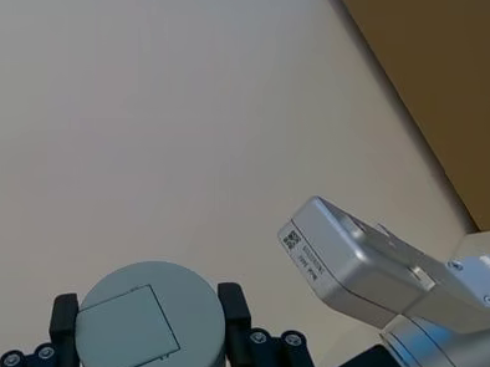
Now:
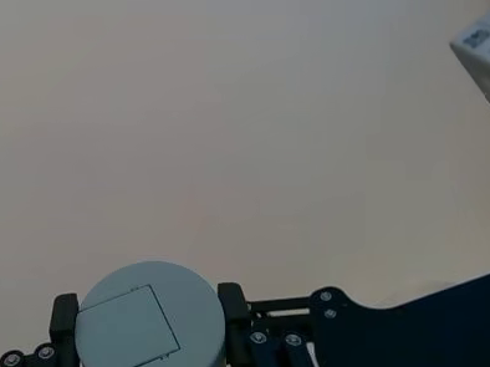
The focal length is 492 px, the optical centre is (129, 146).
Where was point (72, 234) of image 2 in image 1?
out of view
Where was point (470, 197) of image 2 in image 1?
[384, 218]
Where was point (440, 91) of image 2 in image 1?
[330, 132]
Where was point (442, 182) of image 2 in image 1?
[355, 213]
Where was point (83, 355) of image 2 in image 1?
on the gripper
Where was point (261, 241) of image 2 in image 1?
hidden
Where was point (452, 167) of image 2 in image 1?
[360, 196]
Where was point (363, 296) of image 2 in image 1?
[313, 344]
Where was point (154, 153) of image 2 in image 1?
[79, 269]
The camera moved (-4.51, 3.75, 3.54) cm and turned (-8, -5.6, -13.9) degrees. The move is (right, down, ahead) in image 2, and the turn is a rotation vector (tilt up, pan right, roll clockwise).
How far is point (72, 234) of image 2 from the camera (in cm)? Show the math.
Same point in image 1: out of view, so can't triangulate
Depth by eye ≈ 42.2 cm
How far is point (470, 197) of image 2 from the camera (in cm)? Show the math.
Same point in image 1: (384, 218)
Lens distortion: too large to triangulate
Depth by eye ≈ 69.6 cm
